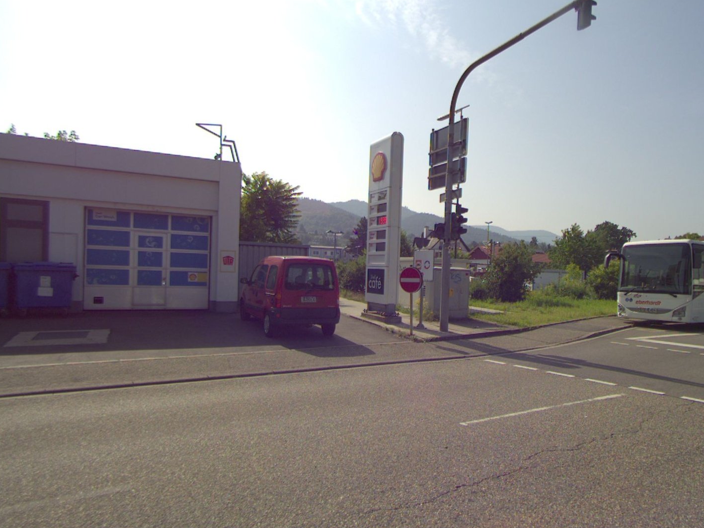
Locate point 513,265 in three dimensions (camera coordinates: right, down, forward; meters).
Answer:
(7.99, 0.08, 23.63)

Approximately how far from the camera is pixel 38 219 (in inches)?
526

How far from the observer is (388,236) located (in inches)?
537

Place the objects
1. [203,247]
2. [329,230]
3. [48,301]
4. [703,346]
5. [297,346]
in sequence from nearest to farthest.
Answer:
1. [297,346]
2. [703,346]
3. [48,301]
4. [203,247]
5. [329,230]

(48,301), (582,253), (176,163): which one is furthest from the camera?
(582,253)

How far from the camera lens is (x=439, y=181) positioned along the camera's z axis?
13097 mm

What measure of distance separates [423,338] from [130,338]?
618 cm

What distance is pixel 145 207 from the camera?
14.3m

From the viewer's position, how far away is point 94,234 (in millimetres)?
14170

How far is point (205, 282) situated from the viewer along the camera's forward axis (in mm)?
15338

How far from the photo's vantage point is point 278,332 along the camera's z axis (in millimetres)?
11573

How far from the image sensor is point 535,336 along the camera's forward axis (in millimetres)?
12206

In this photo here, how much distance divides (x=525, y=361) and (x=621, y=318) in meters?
10.6

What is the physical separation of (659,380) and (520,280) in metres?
17.5

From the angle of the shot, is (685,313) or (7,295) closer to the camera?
(7,295)

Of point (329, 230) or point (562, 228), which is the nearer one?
point (329, 230)

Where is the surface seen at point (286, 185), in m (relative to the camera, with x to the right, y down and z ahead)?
(-2.96, -3.47, 22.69)

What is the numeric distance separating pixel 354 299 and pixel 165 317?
844 cm

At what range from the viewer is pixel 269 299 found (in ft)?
36.2

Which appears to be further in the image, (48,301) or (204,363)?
(48,301)

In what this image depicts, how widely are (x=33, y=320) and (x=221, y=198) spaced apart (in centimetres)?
559

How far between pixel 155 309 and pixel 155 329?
3.57 meters

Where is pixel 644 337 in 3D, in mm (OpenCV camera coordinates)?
(7744, 1867, 12437)
